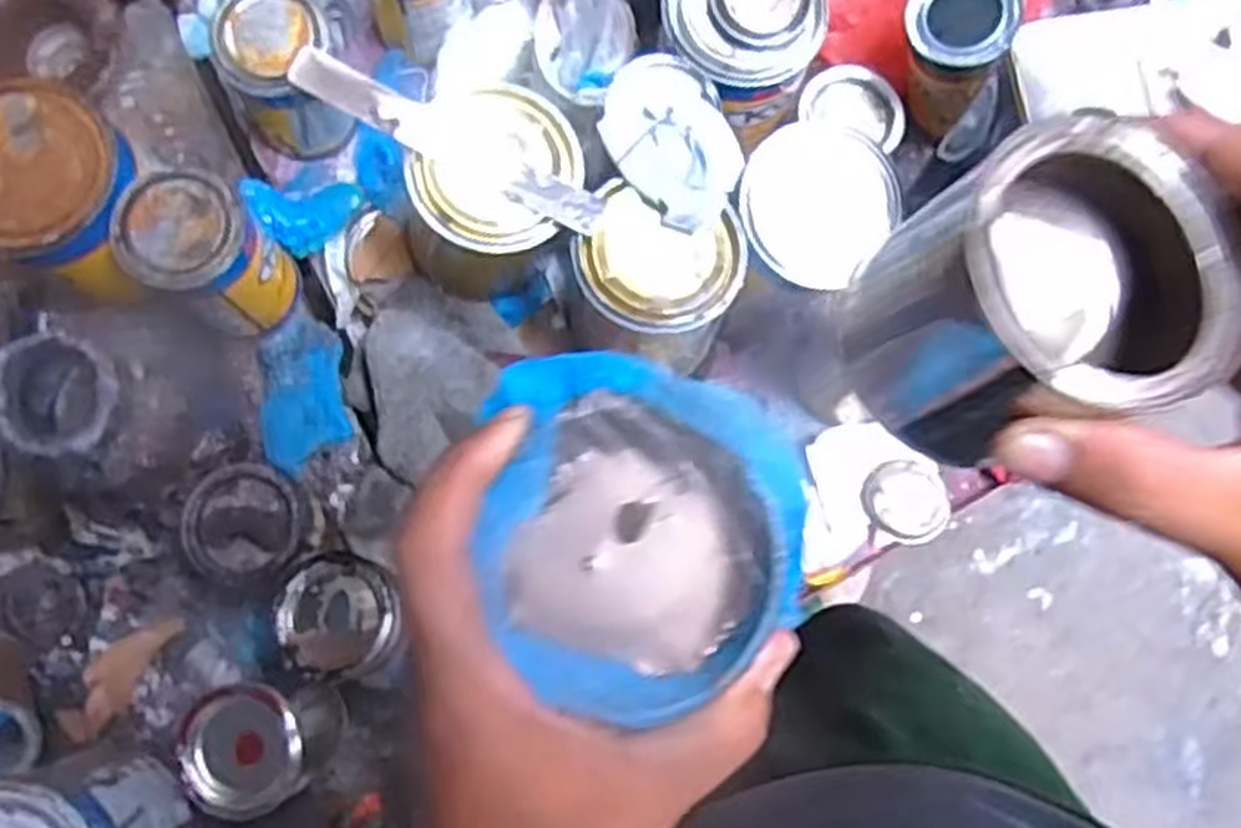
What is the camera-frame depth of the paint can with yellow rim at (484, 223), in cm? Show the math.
Edges: (490, 87), (490, 300)
True span parallel to the image plane ≈ 13.9 cm
Span in pixels = 300 − 87 = 213 px
Focal length ≈ 1010 px
Depth = focal length × true span / span in pixels = 1010 × 13.9 / 213 = 65.9 cm
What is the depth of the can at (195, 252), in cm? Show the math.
Edges: (117, 206), (301, 294)
True span parallel to the image plane ≈ 12.8 cm
Span in pixels = √((301 − 117)² + (294 − 206)²) = 204 px
Depth = focal length × true span / span in pixels = 1010 × 12.8 / 204 = 63.4 cm
